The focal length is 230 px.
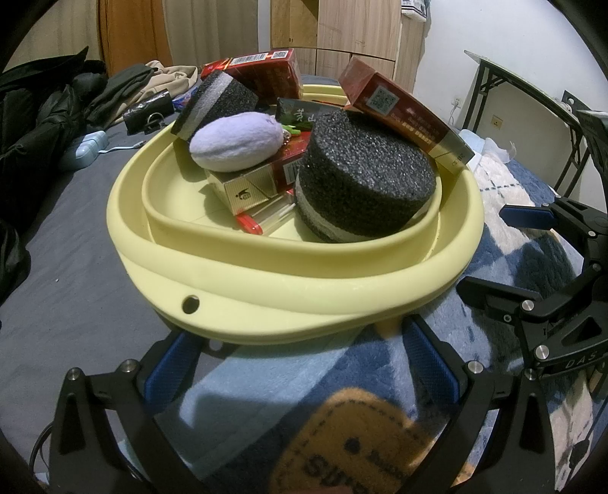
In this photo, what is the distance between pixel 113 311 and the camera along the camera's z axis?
0.372 feet

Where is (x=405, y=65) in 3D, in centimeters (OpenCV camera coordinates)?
(75.0, -130.3, 110.5)

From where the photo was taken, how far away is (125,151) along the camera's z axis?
0.785 ft

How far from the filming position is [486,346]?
0.101m

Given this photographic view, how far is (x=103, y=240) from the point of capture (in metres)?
0.149

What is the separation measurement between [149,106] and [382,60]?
1550mm

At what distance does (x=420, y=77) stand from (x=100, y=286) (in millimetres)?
2132

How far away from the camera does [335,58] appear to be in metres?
1.296

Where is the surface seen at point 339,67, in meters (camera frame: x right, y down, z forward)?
(0.312, -1.402, 1.340)

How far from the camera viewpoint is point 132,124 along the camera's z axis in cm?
28.2

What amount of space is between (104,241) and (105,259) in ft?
0.077

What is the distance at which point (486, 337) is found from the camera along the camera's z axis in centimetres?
10.5

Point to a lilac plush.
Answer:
(236,143)

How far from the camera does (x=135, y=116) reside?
0.909 ft
